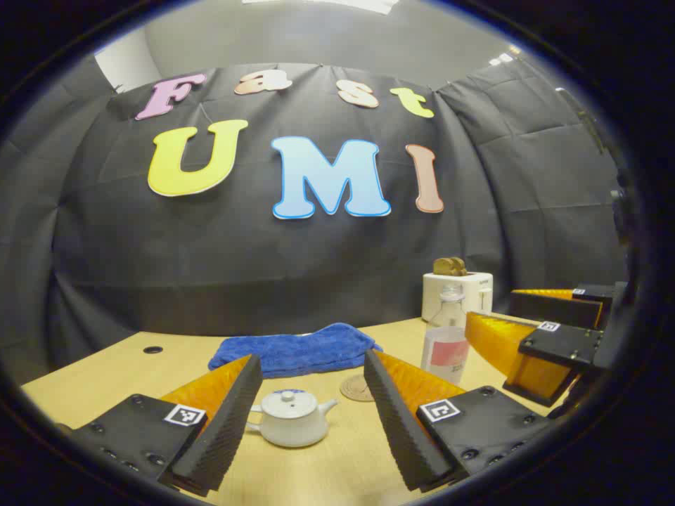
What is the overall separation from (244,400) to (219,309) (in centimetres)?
60.3

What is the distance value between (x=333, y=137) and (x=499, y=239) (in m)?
0.771

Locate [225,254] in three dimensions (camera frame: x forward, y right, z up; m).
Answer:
(0.606, -0.330, -0.002)

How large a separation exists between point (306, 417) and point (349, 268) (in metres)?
0.542

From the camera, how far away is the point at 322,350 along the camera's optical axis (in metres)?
0.451

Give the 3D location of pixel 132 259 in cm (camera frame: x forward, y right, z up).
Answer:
(49.1, -64.1, -1.8)

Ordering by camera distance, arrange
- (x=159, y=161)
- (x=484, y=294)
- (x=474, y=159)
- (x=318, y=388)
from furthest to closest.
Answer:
(x=474, y=159), (x=159, y=161), (x=484, y=294), (x=318, y=388)

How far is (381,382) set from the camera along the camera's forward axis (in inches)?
3.87

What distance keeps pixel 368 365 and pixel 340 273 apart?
0.561 meters

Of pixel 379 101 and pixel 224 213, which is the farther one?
pixel 379 101

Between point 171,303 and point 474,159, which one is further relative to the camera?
point 474,159

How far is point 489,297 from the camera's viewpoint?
18.74 inches

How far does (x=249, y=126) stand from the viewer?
2.165 ft

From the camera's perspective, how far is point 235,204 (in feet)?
2.052

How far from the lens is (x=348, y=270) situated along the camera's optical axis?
0.695 m

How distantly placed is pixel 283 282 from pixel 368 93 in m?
1.001

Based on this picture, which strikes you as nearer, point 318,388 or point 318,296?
point 318,388

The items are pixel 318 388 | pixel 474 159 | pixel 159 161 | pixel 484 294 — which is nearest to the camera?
pixel 318 388

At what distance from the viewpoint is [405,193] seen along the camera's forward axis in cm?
76.3

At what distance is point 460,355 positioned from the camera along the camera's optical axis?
21.0cm

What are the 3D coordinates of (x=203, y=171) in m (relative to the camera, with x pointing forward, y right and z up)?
(0.578, -0.414, 0.303)

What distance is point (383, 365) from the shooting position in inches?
4.64

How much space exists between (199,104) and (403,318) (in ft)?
4.140
